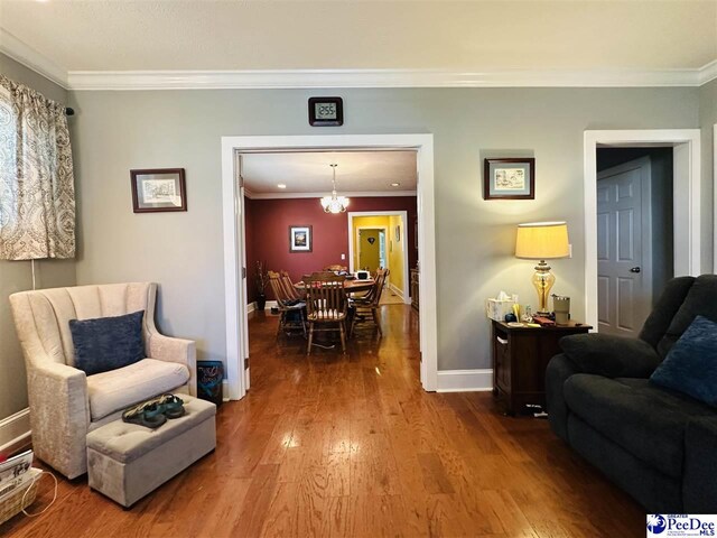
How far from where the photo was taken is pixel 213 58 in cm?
235

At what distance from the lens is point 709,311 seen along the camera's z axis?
66.7 inches

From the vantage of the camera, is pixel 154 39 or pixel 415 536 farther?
pixel 154 39

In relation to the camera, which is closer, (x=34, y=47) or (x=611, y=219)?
(x=34, y=47)

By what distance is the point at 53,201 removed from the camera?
231 centimetres

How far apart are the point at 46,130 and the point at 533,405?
3.86 metres

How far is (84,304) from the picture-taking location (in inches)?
85.4

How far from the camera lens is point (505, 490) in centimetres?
157

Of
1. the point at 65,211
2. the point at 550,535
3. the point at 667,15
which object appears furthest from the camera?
the point at 65,211

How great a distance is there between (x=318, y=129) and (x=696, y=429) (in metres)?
2.68

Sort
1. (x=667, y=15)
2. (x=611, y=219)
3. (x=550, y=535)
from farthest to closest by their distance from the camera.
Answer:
(x=611, y=219)
(x=667, y=15)
(x=550, y=535)

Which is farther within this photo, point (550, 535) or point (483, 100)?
point (483, 100)

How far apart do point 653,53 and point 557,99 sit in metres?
0.63

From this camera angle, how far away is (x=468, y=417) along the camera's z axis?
2.26 metres

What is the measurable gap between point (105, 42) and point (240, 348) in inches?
90.1

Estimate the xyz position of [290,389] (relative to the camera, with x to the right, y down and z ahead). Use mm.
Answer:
(-576, 1024, 2791)

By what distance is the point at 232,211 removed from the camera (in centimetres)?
260

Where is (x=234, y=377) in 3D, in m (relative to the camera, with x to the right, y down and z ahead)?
(-0.99, 0.86, 2.62)

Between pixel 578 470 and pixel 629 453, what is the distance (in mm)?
414

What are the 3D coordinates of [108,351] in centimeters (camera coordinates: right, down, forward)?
(-157, 52, 206)

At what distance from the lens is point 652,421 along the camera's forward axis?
50.9 inches

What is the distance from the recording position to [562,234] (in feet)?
7.53

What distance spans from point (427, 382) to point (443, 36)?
2512mm
